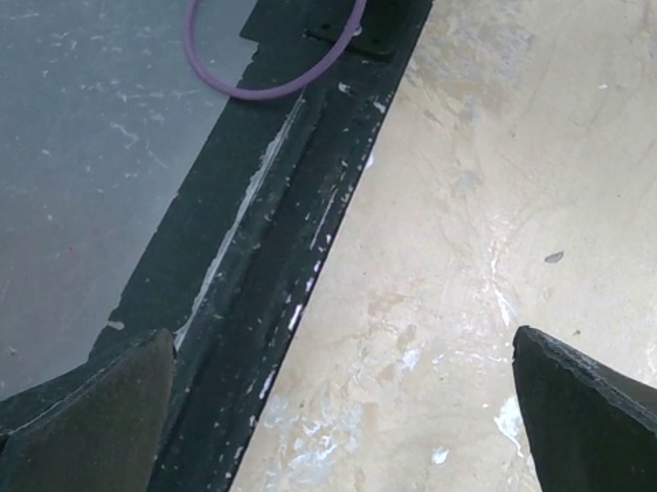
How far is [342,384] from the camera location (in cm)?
36.1

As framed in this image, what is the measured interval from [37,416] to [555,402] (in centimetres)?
9.5

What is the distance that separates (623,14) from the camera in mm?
467

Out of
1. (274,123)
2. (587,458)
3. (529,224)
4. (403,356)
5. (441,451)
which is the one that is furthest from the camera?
(274,123)

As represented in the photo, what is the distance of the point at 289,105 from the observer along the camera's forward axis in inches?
17.12

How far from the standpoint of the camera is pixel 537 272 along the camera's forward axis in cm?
38.4

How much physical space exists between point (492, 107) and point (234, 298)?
0.761 feet

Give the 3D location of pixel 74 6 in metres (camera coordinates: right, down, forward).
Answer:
(-0.200, -0.189, 0.481)

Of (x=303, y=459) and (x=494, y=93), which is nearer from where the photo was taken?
(x=303, y=459)

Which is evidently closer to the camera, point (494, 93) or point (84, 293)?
point (84, 293)

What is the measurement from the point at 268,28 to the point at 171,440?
1.013 ft

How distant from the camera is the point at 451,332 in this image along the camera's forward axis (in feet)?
1.22

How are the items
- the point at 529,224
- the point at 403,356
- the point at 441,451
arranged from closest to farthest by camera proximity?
1. the point at 441,451
2. the point at 403,356
3. the point at 529,224

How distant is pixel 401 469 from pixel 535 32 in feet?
1.12

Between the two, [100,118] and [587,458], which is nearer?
[587,458]

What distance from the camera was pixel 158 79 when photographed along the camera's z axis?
1.470ft

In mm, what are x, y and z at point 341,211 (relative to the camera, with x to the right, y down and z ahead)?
(9, -23, 405)

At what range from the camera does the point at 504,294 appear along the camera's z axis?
379 millimetres

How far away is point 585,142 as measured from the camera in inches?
16.60

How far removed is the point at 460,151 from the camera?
1.388 ft

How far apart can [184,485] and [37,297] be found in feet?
0.51

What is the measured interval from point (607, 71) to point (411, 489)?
335 mm

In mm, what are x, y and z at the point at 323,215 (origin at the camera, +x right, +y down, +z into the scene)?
(-3, -20, 404)
